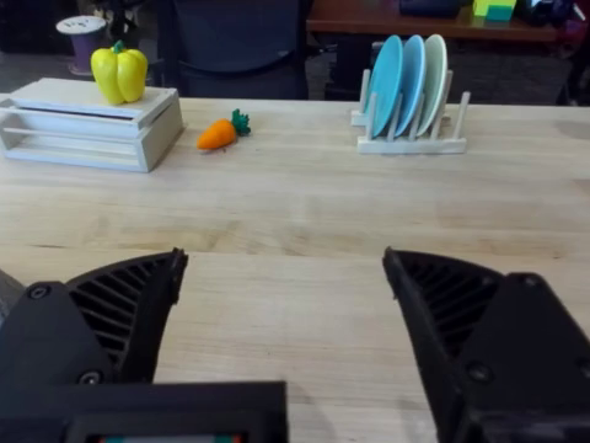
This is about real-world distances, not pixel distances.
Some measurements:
Going straight from pixel x=390, y=181 to pixel x=246, y=121 covers 19.3 cm.
In this image, pixel x=302, y=143 is behind pixel x=49, y=396 by roughly 45.9 cm.
Relative to the camera, pixel x=246, y=121 sits at a depth of 55.7 cm.
Straight-line distance, pixel x=554, y=113 to pixel x=20, y=94: 69.4 cm.
The Euclidean distance from pixel x=49, y=396 to pixel x=188, y=78 measures 143.5 cm.
The camera is separated from pixel x=20, y=94 by 52.2 cm.
